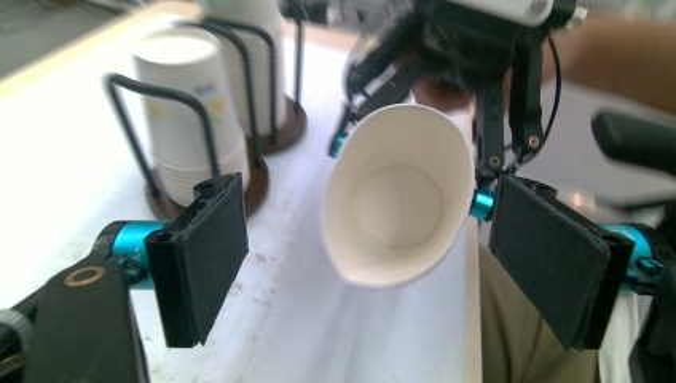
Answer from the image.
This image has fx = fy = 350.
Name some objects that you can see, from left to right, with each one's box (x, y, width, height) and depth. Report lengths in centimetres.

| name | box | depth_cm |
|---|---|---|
| black wire cup holder | [104, 73, 165, 147] | 29.4 |
| black wire cup holder | [183, 11, 125, 144] | 37.5 |

